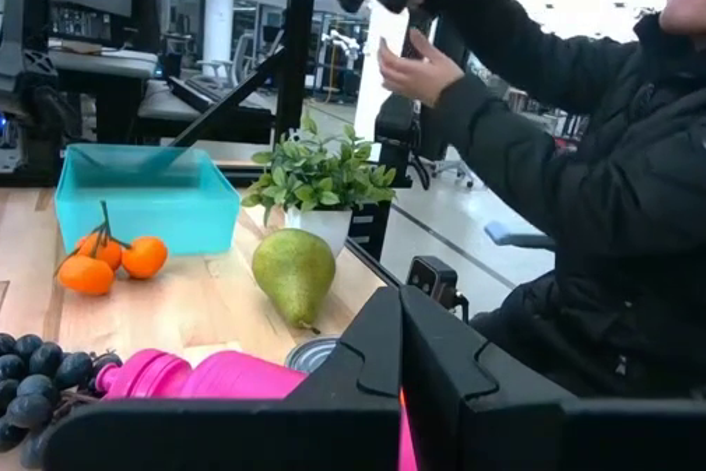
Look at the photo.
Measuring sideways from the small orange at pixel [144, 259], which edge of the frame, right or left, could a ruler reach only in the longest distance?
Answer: Right
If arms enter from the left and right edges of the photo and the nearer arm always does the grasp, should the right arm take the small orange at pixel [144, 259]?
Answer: No
